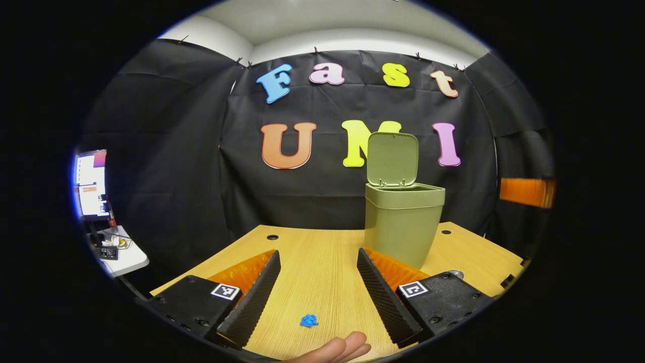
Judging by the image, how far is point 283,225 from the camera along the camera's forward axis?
76.2cm

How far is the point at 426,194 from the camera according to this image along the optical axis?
0.943ft

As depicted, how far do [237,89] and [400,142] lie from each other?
3.105 ft

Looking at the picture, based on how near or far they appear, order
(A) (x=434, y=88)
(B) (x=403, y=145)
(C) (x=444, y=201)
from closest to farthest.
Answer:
(C) (x=444, y=201) → (B) (x=403, y=145) → (A) (x=434, y=88)

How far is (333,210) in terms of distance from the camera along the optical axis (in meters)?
0.761

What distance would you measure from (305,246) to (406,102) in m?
0.980

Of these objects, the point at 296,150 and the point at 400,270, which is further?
the point at 296,150

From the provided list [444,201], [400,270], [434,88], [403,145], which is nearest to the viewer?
[400,270]

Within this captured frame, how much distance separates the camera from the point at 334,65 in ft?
2.429

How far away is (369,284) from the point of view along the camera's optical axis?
99 mm

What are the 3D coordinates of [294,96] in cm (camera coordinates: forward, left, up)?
(75.2, 14.3, 55.6)

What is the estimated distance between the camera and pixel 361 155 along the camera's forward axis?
0.771m

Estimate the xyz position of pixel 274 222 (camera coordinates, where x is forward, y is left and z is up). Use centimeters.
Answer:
(76.5, 23.1, -20.8)

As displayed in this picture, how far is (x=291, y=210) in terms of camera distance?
0.758 meters

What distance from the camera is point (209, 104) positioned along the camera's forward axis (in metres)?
0.608

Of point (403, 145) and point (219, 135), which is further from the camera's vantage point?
point (219, 135)

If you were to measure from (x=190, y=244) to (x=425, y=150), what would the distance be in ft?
4.254

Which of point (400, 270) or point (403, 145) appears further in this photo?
point (403, 145)

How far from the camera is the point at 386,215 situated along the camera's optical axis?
311mm

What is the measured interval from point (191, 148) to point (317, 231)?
0.749 m

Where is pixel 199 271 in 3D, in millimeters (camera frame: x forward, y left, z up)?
(290, 337, -270)

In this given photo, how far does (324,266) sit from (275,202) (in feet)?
1.466

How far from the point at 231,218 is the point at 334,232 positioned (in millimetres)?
540
